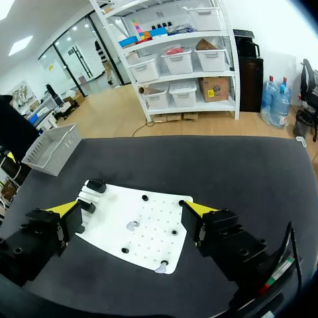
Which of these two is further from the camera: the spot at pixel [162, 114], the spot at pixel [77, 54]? spot at pixel [77, 54]
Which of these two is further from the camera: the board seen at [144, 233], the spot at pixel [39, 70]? spot at pixel [39, 70]
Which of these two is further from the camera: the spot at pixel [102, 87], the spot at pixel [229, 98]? spot at pixel [102, 87]
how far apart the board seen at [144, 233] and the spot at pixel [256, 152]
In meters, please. 0.32
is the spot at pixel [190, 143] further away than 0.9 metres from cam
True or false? false
